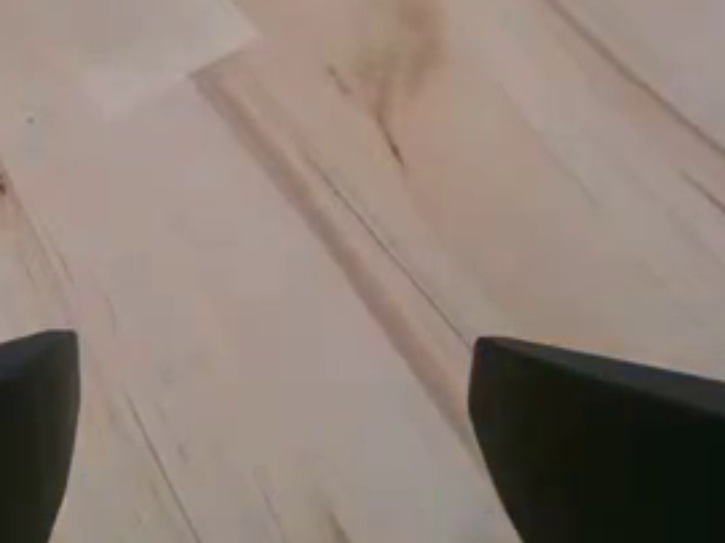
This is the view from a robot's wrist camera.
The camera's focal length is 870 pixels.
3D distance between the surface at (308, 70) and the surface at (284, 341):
2.8 inches
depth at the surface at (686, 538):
3.3 inches
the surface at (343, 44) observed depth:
8.1 inches
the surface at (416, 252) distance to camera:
6.8 inches
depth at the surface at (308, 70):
8.0 inches
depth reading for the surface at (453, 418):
6.0 inches
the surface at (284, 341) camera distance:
6.5 inches
